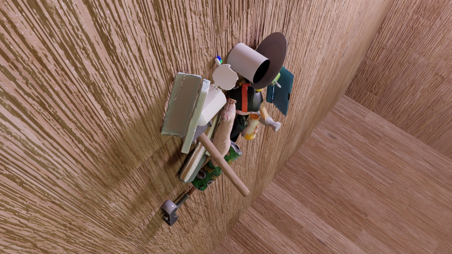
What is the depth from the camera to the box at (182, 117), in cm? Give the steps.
Edge pixels: (201, 76), (181, 152)
Actual span across the view ~ 19.6 cm
Span in the image = sqrt((201 - 181)**2 + (152 - 76)**2) = 79 px
Focal length ~ 320 px
Depth = focal length * actual span / span in the image = 320 * 19.6 / 79 = 79.4 cm
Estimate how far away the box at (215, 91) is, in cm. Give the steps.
Edge pixels: (224, 64), (205, 125)
Actual span across the view ~ 17.3 cm
Span in the image = sqrt((224 - 205)**2 + (125 - 64)**2) = 64 px
Depth = focal length * actual span / span in the image = 320 * 17.3 / 64 = 86.5 cm
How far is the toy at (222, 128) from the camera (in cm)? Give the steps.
Edge pixels: (229, 98), (217, 166)
Actual span across the view ~ 23.0 cm
Span in the image = sqrt((229 - 217)**2 + (166 - 98)**2) = 69 px
Depth = focal length * actual span / span in the image = 320 * 23.0 / 69 = 106.7 cm
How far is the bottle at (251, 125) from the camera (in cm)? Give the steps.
Edge pixels: (256, 113), (245, 139)
Actual span across the view ~ 10.9 cm
Span in the image = sqrt((256 - 245)**2 + (139 - 113)**2) = 28 px
Depth = focal length * actual span / span in the image = 320 * 10.9 / 28 = 124.6 cm
